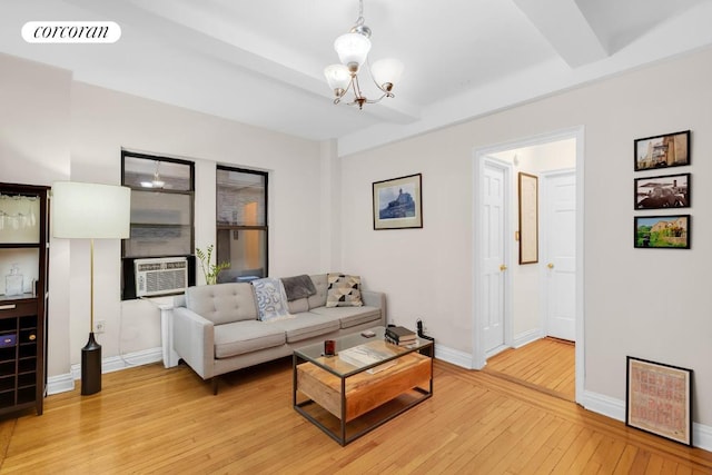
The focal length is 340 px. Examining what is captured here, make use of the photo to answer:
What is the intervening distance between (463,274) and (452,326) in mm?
571

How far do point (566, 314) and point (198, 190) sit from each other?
4635 millimetres

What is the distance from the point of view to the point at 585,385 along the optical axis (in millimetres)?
2576

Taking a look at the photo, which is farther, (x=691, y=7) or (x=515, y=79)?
(x=515, y=79)

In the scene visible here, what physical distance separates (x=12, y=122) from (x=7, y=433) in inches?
88.4

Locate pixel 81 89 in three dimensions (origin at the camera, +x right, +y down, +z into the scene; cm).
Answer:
(-246, -133, 303)

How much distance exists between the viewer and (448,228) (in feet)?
11.6

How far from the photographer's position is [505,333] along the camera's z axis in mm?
3918

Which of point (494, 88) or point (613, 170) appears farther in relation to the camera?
point (494, 88)

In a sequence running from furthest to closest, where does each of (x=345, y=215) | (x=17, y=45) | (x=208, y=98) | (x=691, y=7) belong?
1. (x=345, y=215)
2. (x=208, y=98)
3. (x=17, y=45)
4. (x=691, y=7)

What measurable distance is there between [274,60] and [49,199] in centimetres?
216

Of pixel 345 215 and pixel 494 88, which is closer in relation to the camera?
pixel 494 88

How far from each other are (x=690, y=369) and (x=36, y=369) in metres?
4.44

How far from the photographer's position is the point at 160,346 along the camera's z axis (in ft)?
11.5

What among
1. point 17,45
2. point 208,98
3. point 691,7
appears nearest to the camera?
point 691,7

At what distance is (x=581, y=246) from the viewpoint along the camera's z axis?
2.58m

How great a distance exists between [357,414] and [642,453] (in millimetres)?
1742

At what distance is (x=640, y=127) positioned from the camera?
2312mm

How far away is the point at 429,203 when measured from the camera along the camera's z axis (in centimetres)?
370

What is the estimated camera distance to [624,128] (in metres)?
2.38

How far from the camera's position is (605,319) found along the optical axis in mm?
2486

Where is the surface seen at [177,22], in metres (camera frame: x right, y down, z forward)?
(-1.05, -1.26, 1.98)

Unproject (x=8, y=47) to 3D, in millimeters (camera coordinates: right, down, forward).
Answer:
(-2557, -1399, 2480)
